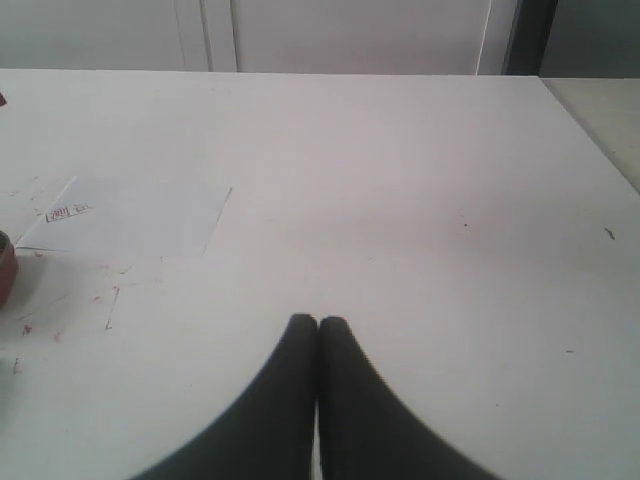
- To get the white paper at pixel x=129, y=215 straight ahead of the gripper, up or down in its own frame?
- It's down in the gripper's frame.
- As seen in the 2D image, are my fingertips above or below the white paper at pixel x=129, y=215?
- In the 2D image, the fingertips are below the white paper at pixel x=129, y=215.
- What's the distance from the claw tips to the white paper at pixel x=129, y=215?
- Around 14.8 inches, I'd say.
